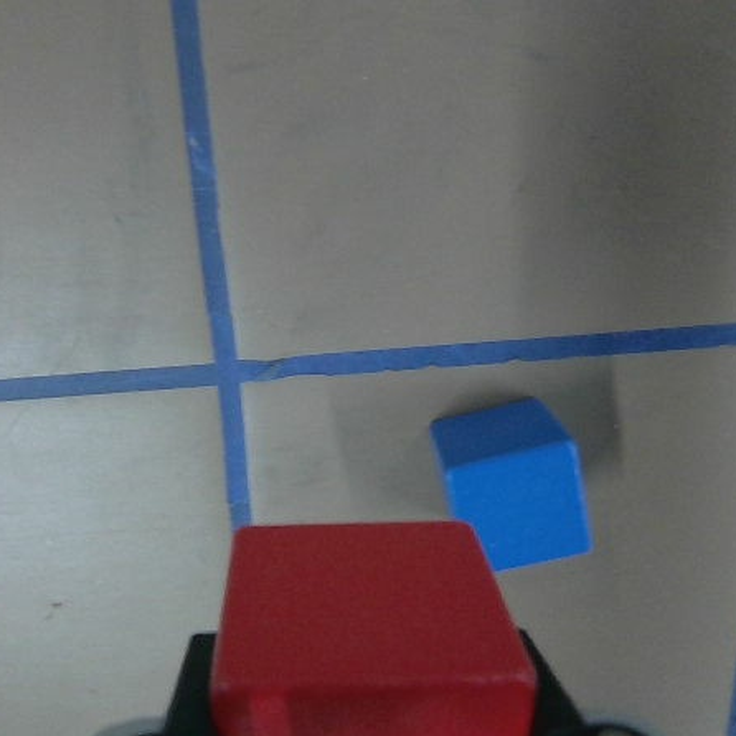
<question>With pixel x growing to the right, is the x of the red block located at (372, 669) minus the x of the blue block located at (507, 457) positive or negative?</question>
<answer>negative</answer>
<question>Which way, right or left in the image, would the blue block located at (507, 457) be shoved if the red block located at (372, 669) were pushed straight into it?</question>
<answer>right</answer>
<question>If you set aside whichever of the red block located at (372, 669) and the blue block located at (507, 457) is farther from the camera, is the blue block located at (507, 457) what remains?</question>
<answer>no</answer>
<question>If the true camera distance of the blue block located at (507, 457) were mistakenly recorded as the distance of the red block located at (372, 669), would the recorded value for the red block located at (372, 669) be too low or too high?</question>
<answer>too high</answer>
